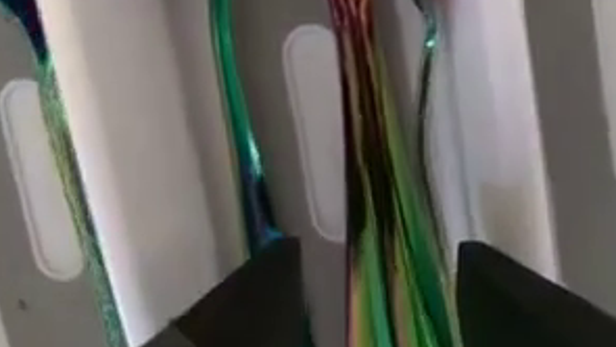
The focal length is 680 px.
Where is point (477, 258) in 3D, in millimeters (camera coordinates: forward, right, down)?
(98, 24, 12)

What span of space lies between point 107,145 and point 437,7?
0.058m

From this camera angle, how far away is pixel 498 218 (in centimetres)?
11.4

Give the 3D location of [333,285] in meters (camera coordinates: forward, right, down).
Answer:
(0.131, 0.005, 0.021)

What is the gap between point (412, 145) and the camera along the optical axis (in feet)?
0.392

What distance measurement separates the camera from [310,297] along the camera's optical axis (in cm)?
13.2

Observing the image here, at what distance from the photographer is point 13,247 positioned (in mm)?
142

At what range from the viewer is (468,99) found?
0.113m

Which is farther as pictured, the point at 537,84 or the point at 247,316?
the point at 537,84

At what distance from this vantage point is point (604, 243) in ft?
0.434

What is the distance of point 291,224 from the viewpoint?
12.9 cm

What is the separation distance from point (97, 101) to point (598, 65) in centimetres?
9.0

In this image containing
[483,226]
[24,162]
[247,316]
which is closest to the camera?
[247,316]

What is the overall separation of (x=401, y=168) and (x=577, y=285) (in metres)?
0.045

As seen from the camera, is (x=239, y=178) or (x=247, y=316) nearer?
(x=247, y=316)

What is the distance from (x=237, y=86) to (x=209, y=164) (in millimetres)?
15

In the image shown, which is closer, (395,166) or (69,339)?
(395,166)

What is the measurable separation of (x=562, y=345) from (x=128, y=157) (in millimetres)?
73

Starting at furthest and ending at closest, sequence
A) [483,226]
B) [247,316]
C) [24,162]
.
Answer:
[24,162], [483,226], [247,316]

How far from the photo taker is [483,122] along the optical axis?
11.1 cm

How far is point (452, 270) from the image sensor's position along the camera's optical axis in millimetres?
124

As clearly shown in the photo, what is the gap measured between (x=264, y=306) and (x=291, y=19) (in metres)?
0.059

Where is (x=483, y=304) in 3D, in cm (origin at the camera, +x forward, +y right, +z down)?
(9.2, 2.4, 1.8)
